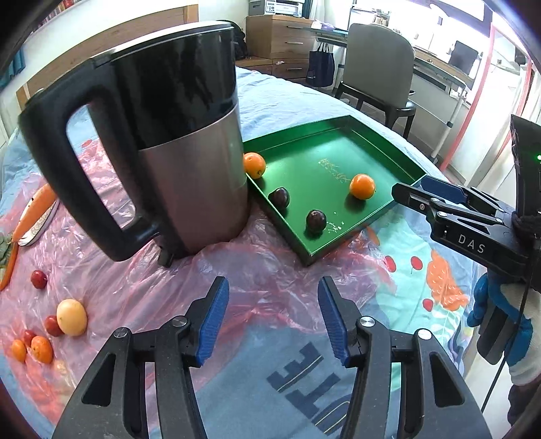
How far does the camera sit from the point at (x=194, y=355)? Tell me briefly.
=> 0.061 metres, roughly.
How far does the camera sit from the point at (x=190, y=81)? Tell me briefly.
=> 0.101 metres, roughly.
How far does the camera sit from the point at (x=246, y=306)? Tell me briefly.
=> 0.199 metres, roughly.
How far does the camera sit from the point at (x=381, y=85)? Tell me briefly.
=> 0.791 metres, roughly.
